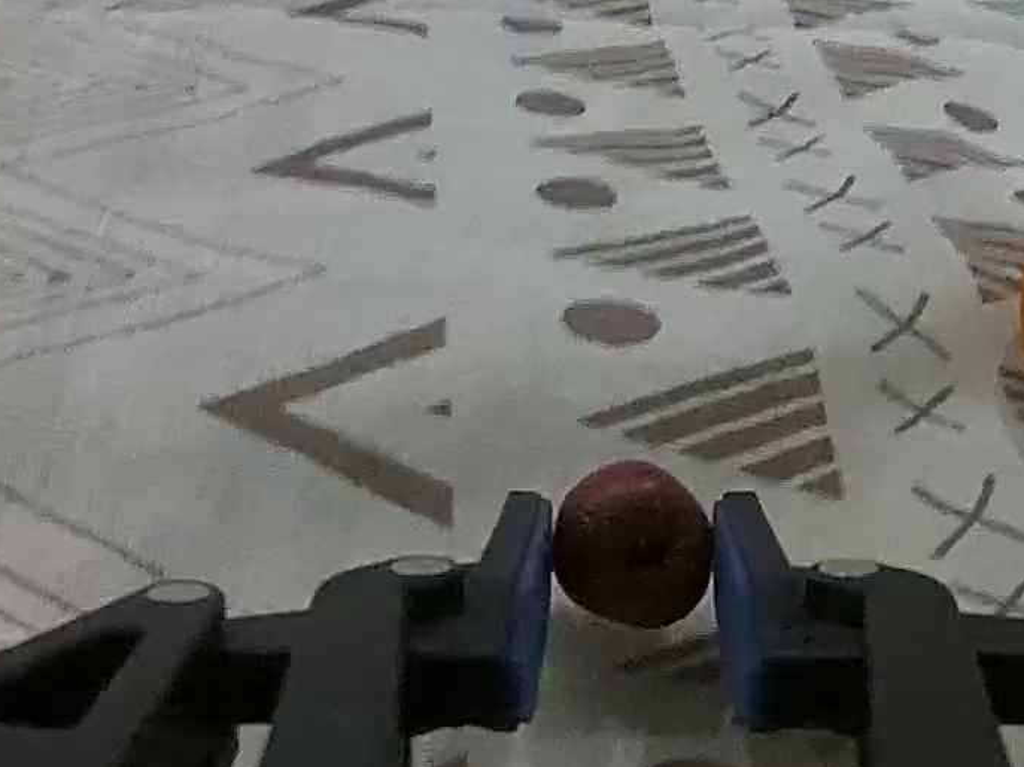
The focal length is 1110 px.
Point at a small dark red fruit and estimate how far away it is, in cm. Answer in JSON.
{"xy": [631, 544], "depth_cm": 14.0}
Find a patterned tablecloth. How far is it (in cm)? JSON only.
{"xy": [54, 216], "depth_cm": 21.7}
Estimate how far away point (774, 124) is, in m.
0.295
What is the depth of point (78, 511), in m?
0.159
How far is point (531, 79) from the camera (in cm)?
29.5
